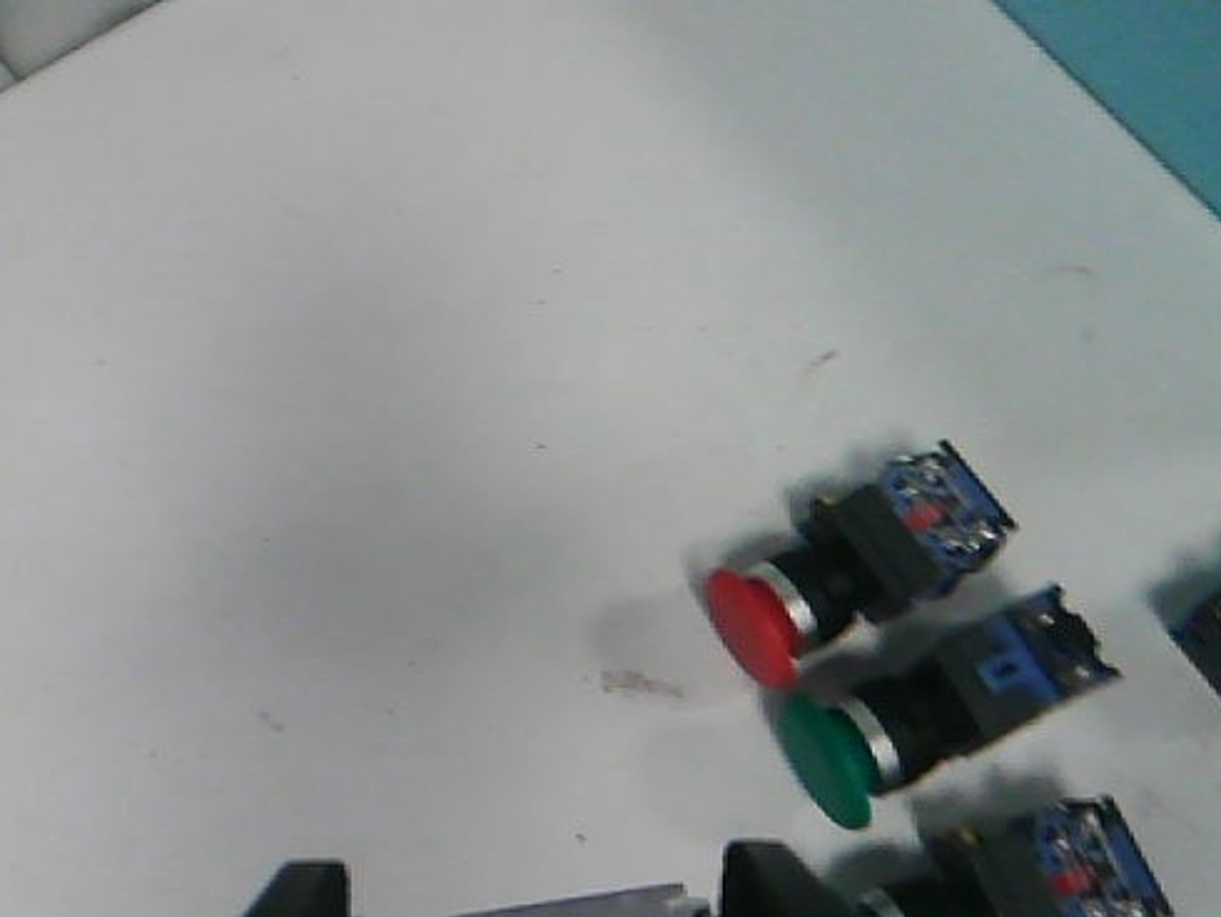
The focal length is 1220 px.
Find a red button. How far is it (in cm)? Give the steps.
Pixel: (753, 624)
Edge pixels: (718, 570), (794, 684)
Apparent size = √((794 - 718)² + (684 - 570)²) = 137 px
True size ≈ 3.6 cm
Depth = focal length × true size / apparent size = 1220 × 3.6 / 137 = 32.1 cm
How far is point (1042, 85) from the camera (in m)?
0.374
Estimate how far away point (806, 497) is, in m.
0.350
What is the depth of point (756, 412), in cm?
35.9
